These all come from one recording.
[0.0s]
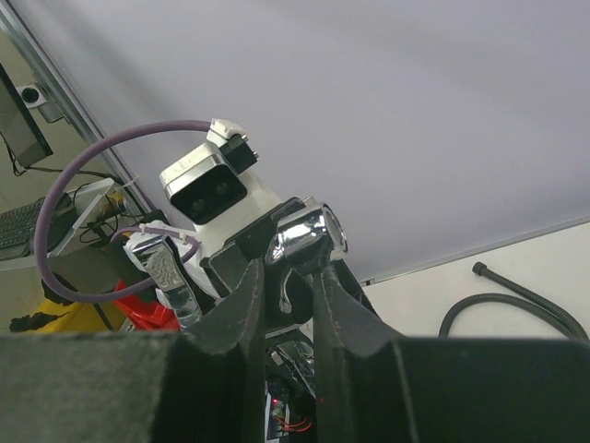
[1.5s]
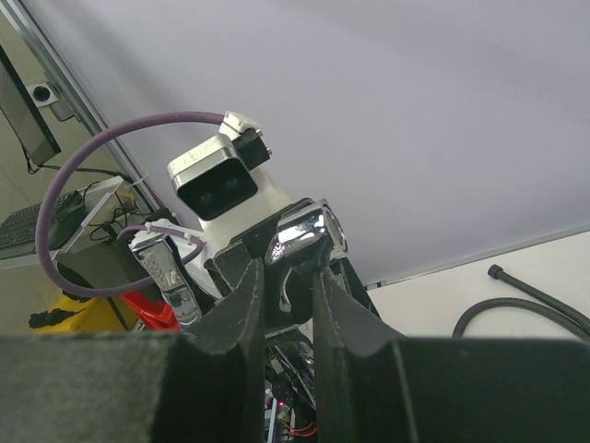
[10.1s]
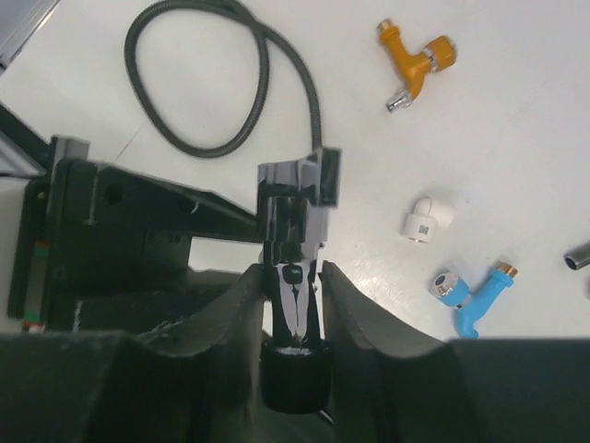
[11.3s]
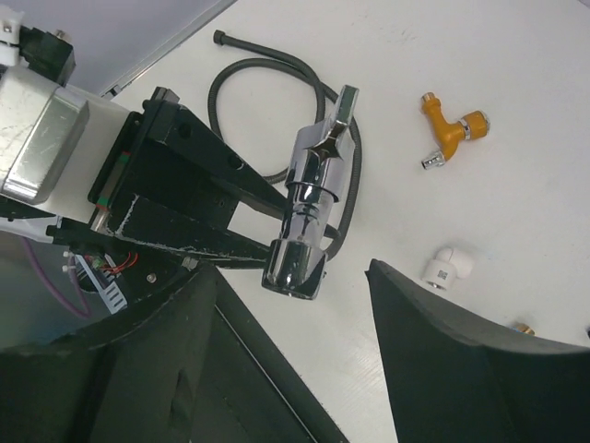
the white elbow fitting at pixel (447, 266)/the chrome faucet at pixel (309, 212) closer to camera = chrome faucet
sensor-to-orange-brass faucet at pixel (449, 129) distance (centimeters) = 51
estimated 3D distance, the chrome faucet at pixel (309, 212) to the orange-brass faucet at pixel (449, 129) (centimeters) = 43
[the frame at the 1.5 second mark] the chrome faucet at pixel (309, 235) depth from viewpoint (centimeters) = 13
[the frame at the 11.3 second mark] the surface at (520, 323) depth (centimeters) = 46
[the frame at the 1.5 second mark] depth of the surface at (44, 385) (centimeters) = 3
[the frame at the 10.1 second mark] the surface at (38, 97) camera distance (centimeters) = 50
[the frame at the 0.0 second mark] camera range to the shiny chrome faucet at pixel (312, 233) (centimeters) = 13
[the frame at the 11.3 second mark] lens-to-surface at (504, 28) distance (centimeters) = 57
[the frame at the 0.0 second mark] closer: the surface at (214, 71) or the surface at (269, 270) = surface at (269, 270)
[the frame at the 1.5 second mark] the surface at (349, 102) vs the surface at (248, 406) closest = surface at (248, 406)
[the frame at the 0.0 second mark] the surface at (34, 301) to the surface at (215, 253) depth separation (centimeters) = 224
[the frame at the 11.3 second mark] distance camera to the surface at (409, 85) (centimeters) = 56
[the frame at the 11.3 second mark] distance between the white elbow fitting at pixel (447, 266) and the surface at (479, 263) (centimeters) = 6
